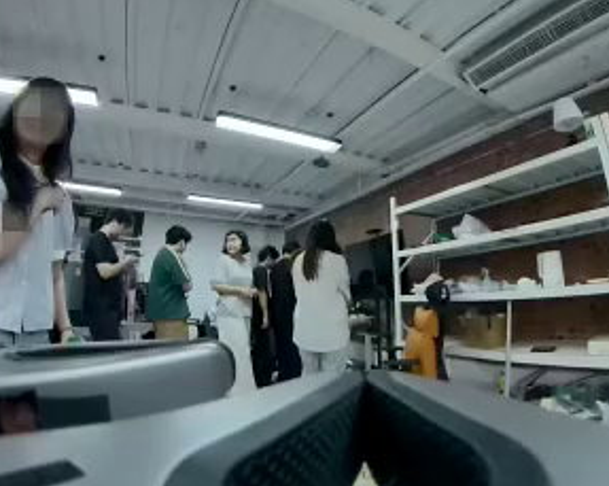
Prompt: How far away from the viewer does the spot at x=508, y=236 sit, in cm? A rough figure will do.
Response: 200 centimeters

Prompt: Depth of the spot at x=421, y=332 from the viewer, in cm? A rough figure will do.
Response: 212 centimeters

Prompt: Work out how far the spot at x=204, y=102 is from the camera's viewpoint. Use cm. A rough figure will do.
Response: 319 centimeters

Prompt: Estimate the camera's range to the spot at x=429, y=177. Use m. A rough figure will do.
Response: 3.65 meters

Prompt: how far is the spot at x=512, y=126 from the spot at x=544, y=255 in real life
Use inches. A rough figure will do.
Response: 57 inches

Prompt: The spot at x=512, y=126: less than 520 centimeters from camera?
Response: Yep

